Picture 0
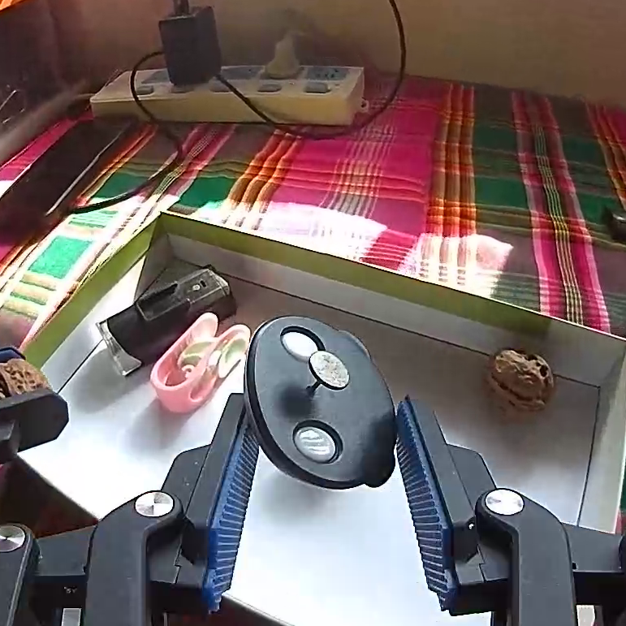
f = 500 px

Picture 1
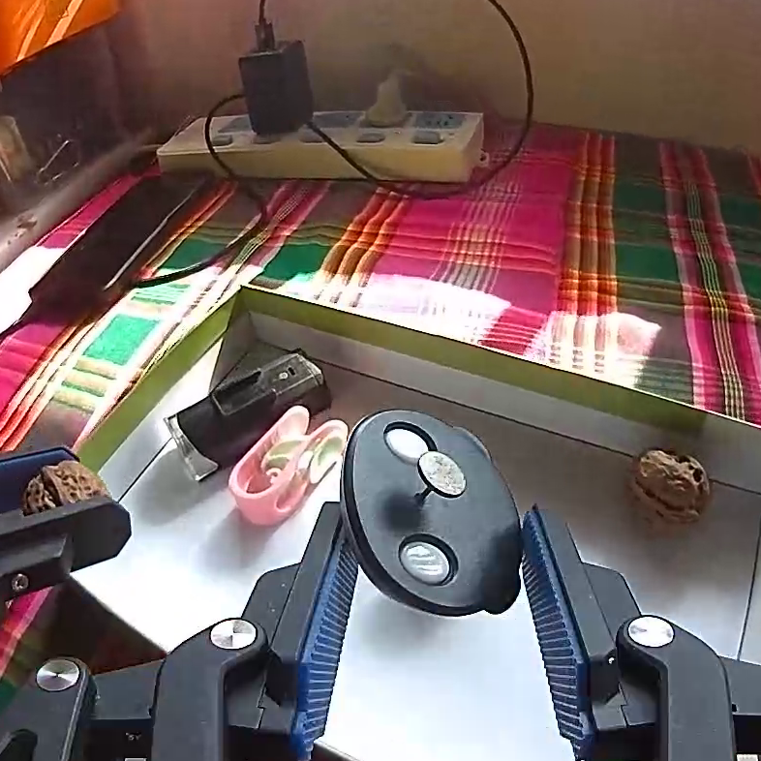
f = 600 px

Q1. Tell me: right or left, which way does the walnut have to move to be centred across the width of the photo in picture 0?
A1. left

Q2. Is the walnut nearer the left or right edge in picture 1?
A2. right

